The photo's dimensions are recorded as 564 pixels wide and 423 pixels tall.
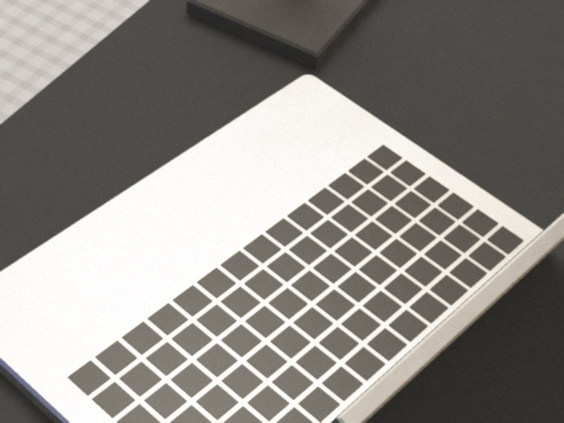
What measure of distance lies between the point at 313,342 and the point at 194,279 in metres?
0.078

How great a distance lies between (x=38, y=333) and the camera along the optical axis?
0.663 meters

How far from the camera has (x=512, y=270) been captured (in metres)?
0.494

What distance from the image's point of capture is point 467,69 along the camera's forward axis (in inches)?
34.25

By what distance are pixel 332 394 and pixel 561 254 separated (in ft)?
0.627

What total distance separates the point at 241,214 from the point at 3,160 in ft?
0.506

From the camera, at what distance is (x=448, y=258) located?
728mm

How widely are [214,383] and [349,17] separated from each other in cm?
32.9

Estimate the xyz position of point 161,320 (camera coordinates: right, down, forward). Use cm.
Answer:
(-6.6, 6.0, 67.6)

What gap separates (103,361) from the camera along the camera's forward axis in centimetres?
65.3

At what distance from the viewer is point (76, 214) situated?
740 millimetres

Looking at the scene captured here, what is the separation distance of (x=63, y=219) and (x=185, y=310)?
106mm

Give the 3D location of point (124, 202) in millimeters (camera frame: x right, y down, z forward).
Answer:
(-94, -6, 734)

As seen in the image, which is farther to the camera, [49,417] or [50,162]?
[50,162]

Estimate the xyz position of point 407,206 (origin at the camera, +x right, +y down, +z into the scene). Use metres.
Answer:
(0.077, -0.003, 0.754)

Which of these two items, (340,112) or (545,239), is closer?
(545,239)

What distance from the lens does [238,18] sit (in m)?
0.859

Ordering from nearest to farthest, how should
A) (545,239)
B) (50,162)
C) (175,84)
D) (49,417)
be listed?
(545,239), (49,417), (50,162), (175,84)

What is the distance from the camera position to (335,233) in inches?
28.83

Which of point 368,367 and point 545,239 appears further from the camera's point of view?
point 368,367

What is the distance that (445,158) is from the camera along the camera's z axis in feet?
2.642

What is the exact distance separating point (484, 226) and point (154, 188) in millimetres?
201

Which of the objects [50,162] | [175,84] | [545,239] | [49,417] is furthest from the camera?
[175,84]
